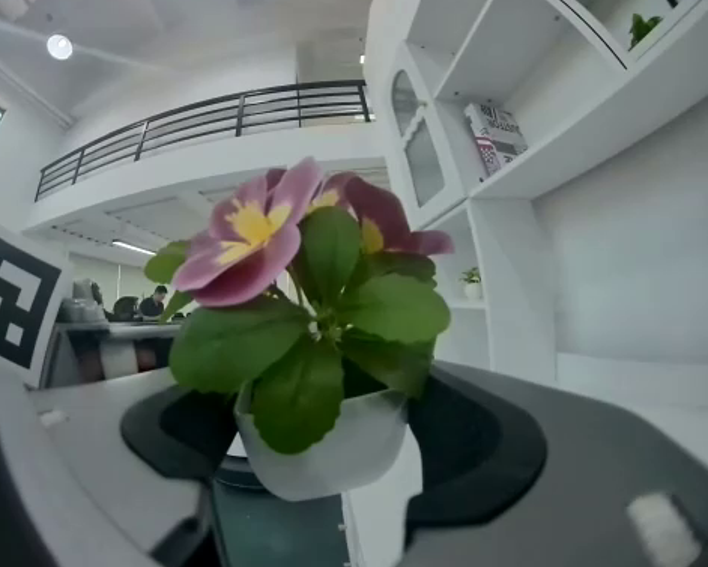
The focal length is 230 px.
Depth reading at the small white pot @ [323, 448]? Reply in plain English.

Seen from the camera, the small white pot @ [323, 448] lies at a depth of 0.07 m.

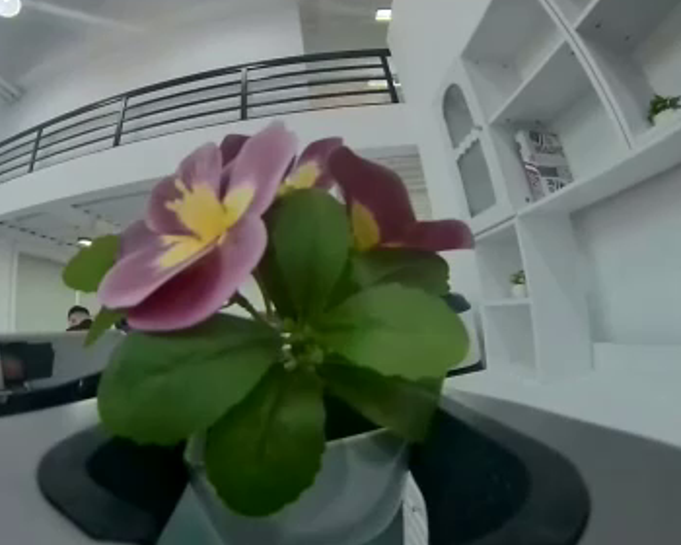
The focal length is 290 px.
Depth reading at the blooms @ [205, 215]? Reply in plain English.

Seen from the camera, the blooms @ [205, 215] lies at a depth of 0.07 m.

